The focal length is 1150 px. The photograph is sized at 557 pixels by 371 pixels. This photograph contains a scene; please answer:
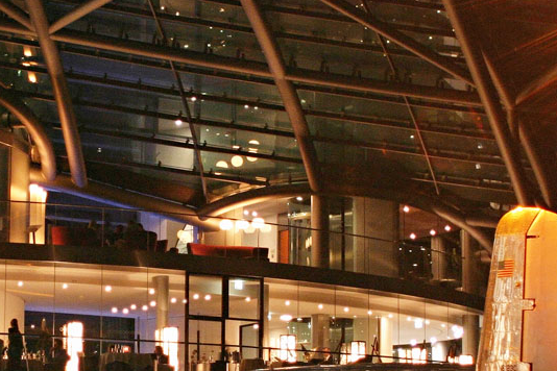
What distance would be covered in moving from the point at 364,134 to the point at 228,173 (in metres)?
5.72

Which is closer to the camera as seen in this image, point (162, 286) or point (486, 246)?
point (162, 286)

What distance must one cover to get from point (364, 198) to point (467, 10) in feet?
37.4

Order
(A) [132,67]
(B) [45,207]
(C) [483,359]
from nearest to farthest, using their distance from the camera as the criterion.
(C) [483,359] < (B) [45,207] < (A) [132,67]

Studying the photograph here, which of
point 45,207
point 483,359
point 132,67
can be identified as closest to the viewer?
point 483,359

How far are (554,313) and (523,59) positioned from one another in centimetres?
2828

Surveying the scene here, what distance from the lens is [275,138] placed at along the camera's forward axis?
45449 millimetres

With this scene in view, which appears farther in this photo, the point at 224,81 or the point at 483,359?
the point at 224,81

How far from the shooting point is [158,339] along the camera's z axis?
105 ft

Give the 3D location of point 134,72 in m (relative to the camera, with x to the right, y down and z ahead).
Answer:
(-5.28, -4.13, 42.06)

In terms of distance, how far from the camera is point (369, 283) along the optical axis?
127 ft

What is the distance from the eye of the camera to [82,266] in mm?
33374

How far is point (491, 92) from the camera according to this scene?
1500 inches

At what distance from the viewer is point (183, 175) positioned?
153 feet

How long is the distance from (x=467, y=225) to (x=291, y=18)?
1172 cm

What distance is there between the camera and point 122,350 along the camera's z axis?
29.4 m

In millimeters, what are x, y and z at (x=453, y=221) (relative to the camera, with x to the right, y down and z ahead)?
(6857, 1449, 46226)

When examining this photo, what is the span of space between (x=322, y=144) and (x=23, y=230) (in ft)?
50.3

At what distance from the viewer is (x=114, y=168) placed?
45.9m

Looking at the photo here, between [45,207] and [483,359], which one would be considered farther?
[45,207]

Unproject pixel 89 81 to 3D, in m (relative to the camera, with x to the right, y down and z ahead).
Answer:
(-6.79, -3.73, 41.16)

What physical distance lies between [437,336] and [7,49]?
20611 mm

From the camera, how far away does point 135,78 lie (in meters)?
42.3
